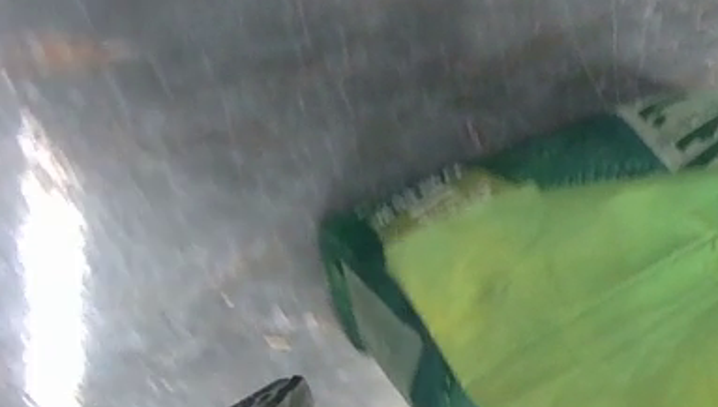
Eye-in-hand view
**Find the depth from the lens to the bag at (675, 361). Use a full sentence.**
The range from the camera to the bag at (675, 361) is 7.7 inches.

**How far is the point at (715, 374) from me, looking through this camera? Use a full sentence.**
The camera is separated from the point at (715, 374) by 7.5 inches.

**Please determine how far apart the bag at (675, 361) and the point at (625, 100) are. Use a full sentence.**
A straight line from the bag at (675, 361) to the point at (625, 100) would be 7.6 inches long.

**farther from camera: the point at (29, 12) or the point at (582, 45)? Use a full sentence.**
Between the point at (29, 12) and the point at (582, 45), the object deeper in the scene is the point at (582, 45).

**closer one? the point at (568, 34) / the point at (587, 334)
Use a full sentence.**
Looking at the point at (568, 34) and the point at (587, 334), what sits nearer the lens is the point at (587, 334).

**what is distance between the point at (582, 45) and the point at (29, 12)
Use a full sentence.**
The real-world distance between the point at (582, 45) and the point at (29, 12) is approximately 8.1 inches.

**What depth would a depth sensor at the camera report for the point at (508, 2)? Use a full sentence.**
Seen from the camera, the point at (508, 2) lies at a depth of 13.2 inches.

